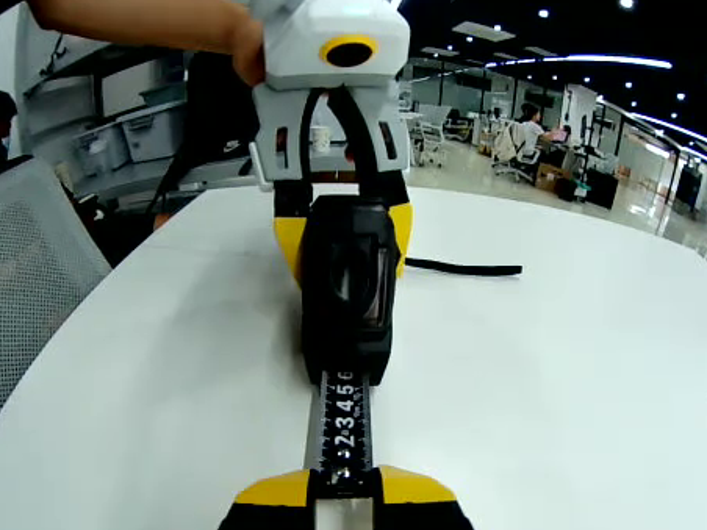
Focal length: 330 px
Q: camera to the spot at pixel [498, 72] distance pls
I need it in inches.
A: 195.3 inches
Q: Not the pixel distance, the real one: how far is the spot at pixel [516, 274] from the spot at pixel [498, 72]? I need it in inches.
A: 253.1 inches
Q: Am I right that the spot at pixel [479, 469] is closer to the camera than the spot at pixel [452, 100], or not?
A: yep
